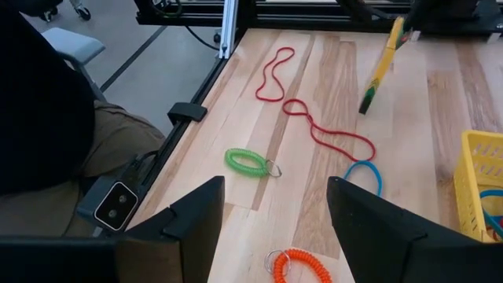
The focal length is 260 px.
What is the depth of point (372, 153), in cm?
30.7
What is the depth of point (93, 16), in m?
2.829
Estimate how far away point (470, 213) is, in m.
0.212
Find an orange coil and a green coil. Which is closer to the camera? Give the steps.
Orange coil: at (297, 255), depth ≈ 24.4 cm
Green coil: at (259, 171), depth ≈ 30.7 cm
Comparison: 24.4 < 30.7
Answer: orange coil
